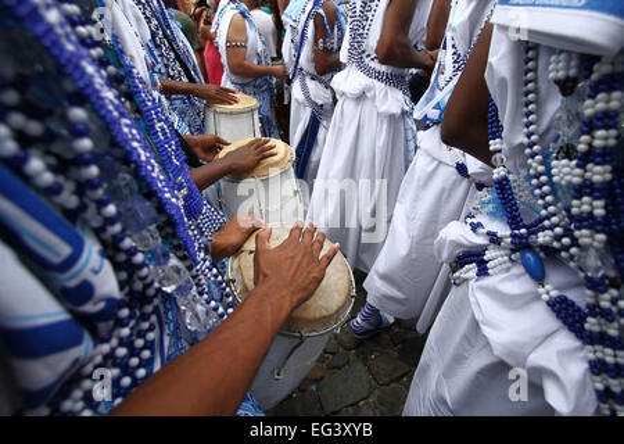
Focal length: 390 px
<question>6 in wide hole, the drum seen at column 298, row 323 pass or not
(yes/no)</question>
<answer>no</answer>
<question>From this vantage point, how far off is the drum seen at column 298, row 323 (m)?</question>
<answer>0.805</answer>
